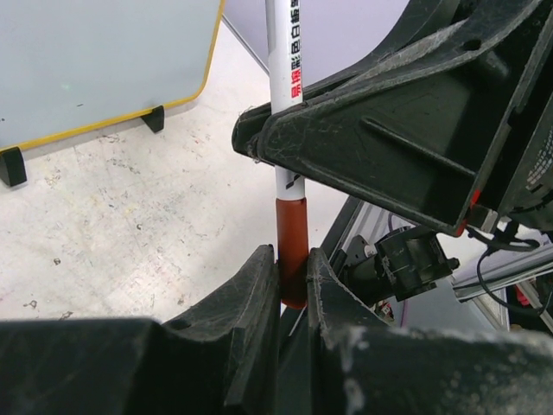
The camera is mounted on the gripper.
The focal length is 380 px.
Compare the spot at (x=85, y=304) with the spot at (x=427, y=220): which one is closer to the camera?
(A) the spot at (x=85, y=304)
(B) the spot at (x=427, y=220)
B
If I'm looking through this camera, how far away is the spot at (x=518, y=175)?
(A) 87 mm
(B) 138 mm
B
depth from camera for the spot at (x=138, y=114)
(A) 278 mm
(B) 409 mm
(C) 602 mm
B
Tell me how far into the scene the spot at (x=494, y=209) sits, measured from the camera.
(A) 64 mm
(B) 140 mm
B
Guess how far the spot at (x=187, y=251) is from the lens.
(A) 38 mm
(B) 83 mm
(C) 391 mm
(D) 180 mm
C
